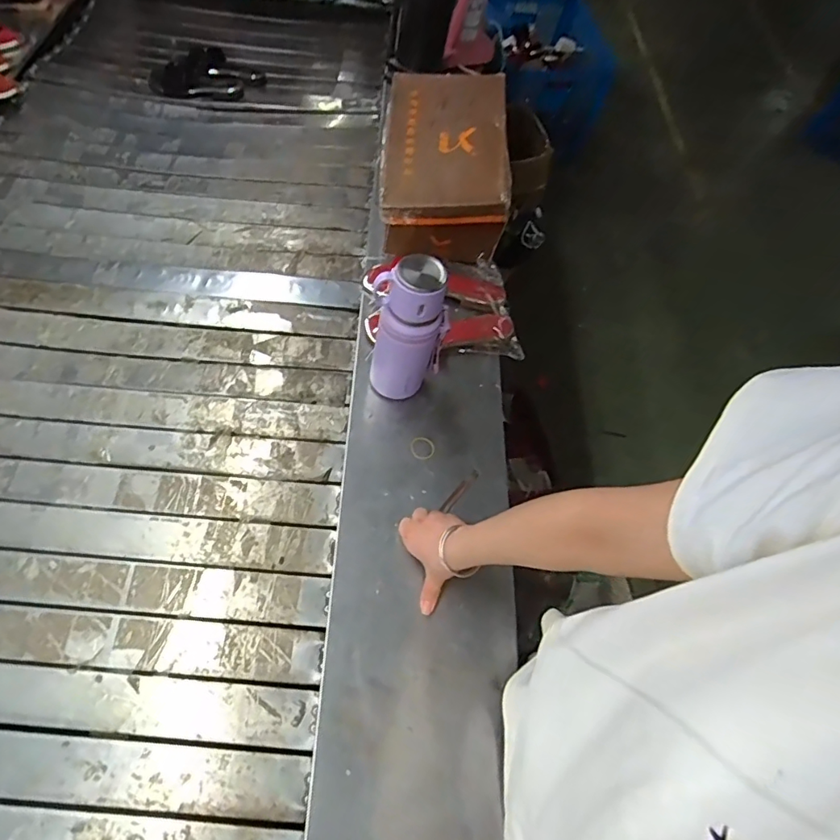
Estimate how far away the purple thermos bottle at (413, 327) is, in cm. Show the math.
Opposite edges: (410, 254), (408, 399)
Actual size: about 19.4 cm
Apparent size = sqrt((410 - 408)^2 + (399 - 254)^2) = 145 px
Focal length: about 500 px
Depth = focal length * actual size / apparent size = 500 * 19.4 / 145 = 66.9 cm
